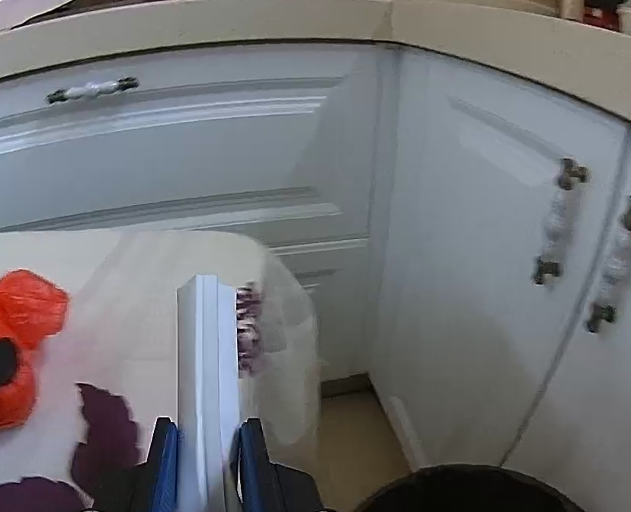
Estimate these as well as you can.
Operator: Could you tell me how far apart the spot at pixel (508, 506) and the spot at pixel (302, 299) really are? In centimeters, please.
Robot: 27.8
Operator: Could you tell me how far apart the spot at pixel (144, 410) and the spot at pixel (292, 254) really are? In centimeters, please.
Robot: 56.1
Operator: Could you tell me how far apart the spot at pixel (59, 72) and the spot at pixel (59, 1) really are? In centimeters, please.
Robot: 11.8
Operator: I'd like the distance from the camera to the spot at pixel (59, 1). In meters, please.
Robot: 0.498
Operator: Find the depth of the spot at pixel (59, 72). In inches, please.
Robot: 19.5
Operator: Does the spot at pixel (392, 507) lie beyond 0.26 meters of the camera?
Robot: Yes
